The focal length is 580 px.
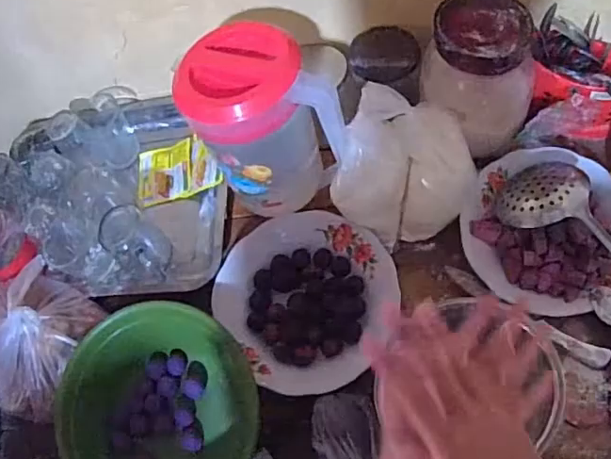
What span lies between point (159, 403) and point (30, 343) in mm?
171

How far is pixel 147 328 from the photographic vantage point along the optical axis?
2.130 feet

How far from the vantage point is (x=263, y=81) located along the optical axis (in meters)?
0.539

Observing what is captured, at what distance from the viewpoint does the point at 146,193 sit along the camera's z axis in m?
0.783

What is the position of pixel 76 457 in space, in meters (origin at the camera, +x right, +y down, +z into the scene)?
(-0.266, 0.238, 0.574)

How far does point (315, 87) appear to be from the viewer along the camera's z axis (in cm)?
53.8

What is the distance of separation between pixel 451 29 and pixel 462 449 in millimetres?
489

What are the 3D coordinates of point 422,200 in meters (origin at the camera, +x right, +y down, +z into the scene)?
(0.132, -0.033, 0.650)

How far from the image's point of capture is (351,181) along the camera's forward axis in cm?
61.4

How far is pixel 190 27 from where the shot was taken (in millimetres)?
682

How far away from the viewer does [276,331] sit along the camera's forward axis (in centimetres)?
64.4

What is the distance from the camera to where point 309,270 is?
66.5 centimetres

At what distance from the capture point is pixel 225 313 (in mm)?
663

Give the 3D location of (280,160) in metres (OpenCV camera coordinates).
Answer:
(-0.028, -0.074, 0.627)
